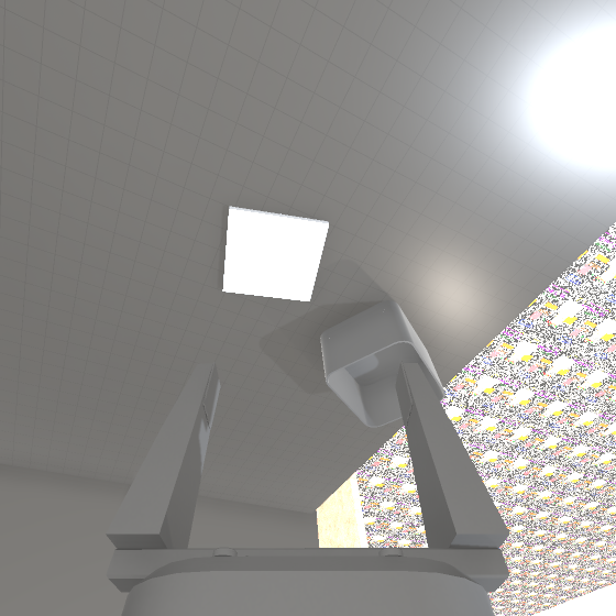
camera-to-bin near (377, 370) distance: 23.1 inches
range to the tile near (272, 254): 17.6 inches
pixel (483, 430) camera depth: 74.3 inches
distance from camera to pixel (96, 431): 25.3 inches
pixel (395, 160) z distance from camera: 15.5 inches
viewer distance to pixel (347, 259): 18.3 inches
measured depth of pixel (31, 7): 11.9 inches
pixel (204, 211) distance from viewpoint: 16.4 inches
